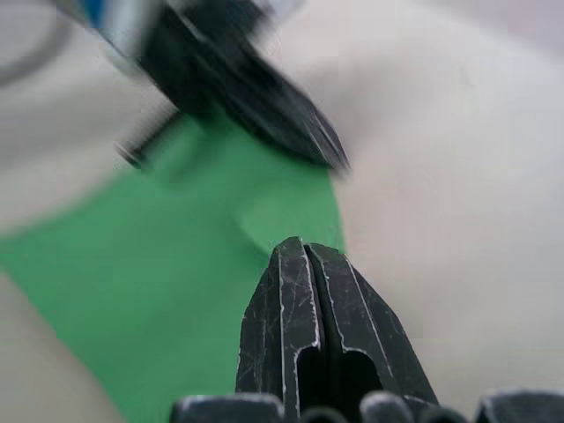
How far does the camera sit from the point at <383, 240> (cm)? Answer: 15.1 cm
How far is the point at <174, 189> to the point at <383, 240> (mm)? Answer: 107 mm
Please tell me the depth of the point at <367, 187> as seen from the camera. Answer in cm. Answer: 16.7 cm
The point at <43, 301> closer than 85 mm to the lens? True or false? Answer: false
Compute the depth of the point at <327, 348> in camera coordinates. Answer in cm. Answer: 6.1 cm
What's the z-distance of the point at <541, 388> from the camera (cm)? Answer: 11.5 cm
